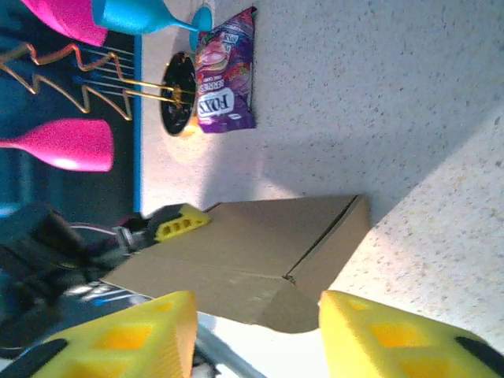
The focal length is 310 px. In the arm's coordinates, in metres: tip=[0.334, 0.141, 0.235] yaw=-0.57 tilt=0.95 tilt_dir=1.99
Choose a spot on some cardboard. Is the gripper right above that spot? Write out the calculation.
Cardboard: pixel (260, 265)
Going straight down, the gripper lands at: (477, 235)
Error right in the picture ≈ -0.099 m
Error up in the picture ≈ -0.018 m
Picture right, in the arm's axes = (cos(yaw), sin(yaw)) = (cos(-0.57), sin(-0.57)) = (0.842, -0.540)
Picture up, in the arm's axes = (-sin(yaw), cos(yaw)) = (0.540, 0.842)
Move = error right · picture right + error up · picture up = -0.099 · (0.842, -0.540) + (-0.018) · (0.540, 0.842) = (-0.093, 0.038) m
New position = tip + move = (0.334, 0.141) + (-0.093, 0.038) = (0.241, 0.179) m
Distance to move = √((-0.093)² + 0.038²) = 0.100 m
Lined up (within 0.02 m)? 0.100 ≥ 0.02, so no
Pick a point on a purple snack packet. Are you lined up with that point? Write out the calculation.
Purple snack packet: pixel (224, 53)
Going straight down, the gripper lands at: (477, 235)
Error right in the picture ≈ -0.291 m
Error up in the picture ≈ 0.237 m
Picture right, in the arm's axes = (cos(yaw), sin(yaw)) = (cos(-0.57), sin(-0.57)) = (0.842, -0.540)
Picture up, in the arm's axes = (-sin(yaw), cos(yaw)) = (0.540, 0.842)
Move = error right · picture right + error up · picture up = -0.291 · (0.842, -0.540) + 0.237 · (0.540, 0.842) = (-0.117, 0.357) m
New position = tip + move = (0.334, 0.141) + (-0.117, 0.357) = (0.217, 0.498) m
Distance to move = √((-0.117)² + 0.357²) = 0.376 m
Lined up (within 0.02 m)? 0.376 ≥ 0.02, so no
